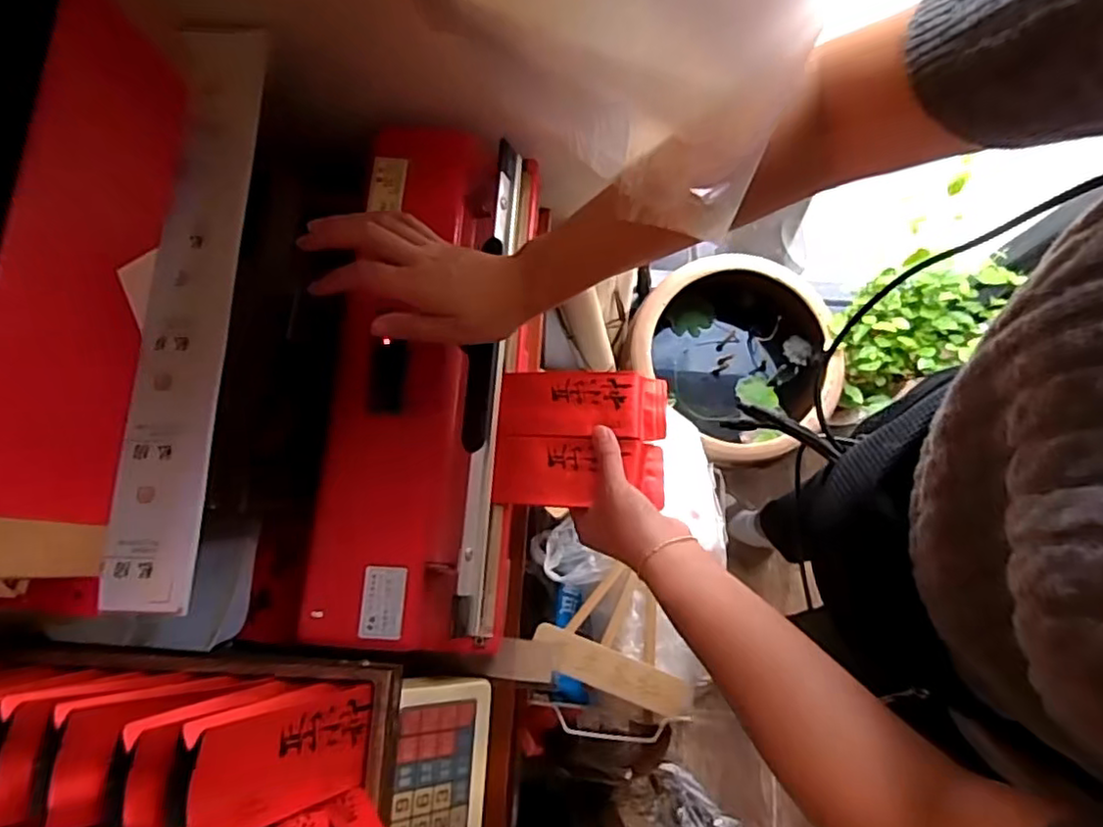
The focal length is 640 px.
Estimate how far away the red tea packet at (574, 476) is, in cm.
51.0
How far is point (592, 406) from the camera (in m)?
0.511
